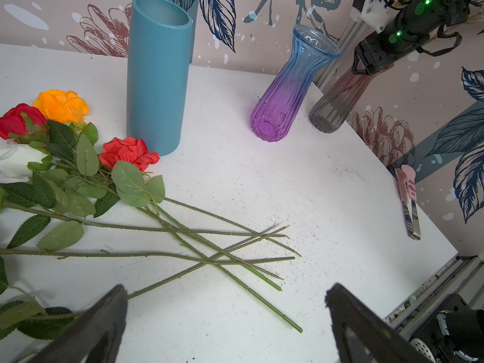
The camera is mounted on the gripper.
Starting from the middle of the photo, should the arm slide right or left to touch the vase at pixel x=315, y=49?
Right
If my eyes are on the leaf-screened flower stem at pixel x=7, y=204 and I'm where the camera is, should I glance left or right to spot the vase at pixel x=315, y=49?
Right
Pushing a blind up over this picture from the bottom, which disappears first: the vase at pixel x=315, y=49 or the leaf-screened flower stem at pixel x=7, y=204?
The leaf-screened flower stem
